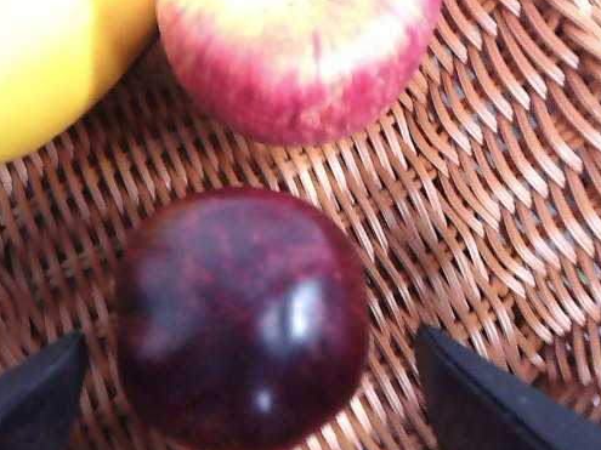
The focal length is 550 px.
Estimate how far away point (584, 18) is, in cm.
12.6
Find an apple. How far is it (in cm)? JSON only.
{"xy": [298, 23], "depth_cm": 11.5}
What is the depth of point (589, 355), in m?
0.150
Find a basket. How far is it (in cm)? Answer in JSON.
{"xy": [486, 211], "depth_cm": 16.1}
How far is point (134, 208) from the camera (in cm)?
17.0
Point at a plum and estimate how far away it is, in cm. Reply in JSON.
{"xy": [241, 319], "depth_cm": 9.9}
